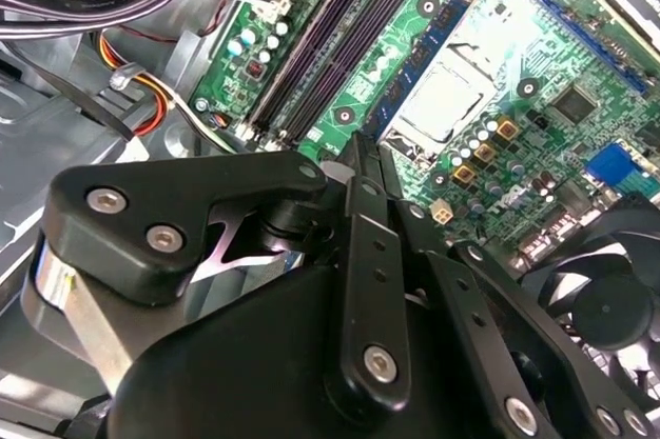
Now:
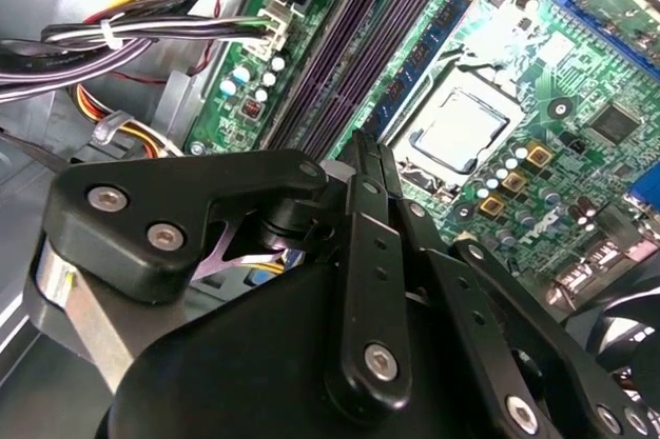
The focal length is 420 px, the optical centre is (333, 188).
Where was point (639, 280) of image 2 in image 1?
[585, 241]
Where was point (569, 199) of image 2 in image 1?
[533, 173]
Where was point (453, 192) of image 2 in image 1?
[431, 159]
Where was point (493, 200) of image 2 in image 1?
[466, 168]
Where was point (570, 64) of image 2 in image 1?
[538, 48]
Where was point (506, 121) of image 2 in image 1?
[480, 96]
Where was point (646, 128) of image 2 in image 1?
[602, 111]
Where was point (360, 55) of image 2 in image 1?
[354, 26]
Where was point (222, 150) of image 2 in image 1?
[225, 107]
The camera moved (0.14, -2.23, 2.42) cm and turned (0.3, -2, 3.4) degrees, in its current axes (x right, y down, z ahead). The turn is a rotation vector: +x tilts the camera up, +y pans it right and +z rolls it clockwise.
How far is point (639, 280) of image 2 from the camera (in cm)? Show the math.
In image 1: (585, 241)
Lens distortion: small
Without the rotation = (585, 241) rotated by (-0.3, 2, -3.4) degrees = (608, 229)
Shift in y = 229 - 280 = -51 px
Pixels from centre = 229 - 188 = 41 px
Depth = (focal length * move down - pixels from centre * move ahead) / shift = (420 * (-2.23) - 41 * 2.42) / (-51) = (-936.6 - 99.22) / (-51) = -1035.82 / (-51) = 20.3 cm
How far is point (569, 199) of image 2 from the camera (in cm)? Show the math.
In image 1: (533, 173)
Lens distortion: small
Without the rotation = (533, 173) rotated by (-0.3, 2, -3.4) degrees = (550, 162)
Shift in y = 162 - 199 = -37 px
Pixels from centre = 162 - 188 = -26 px
Depth = (focal length * move down - pixels from centre * move ahead) / shift = (420 * (-2.23) - (-26) * 2.42) / (-37) = (-936.6 - (-62.92)) / (-37) = -873.68 / (-37) = 23.6 cm
